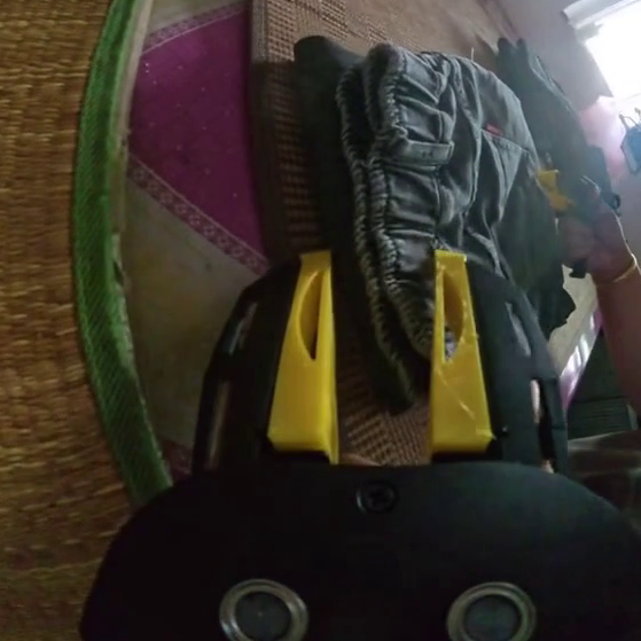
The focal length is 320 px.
Input: Point (143, 346) is how far from the camera?
Output: 14.3 centimeters
Input: Determine whether point (463, 351) or point (143, 63) is closer to the camera.
Output: point (463, 351)
Input: I'd like the distance from the camera to point (100, 215).
Output: 12.5 centimeters
Input: Estimate how far from the lens point (287, 23) is.
Output: 18.5 centimeters
Input: What depth would a depth sensor at the camera report for point (251, 220)?
Output: 17.6 centimeters
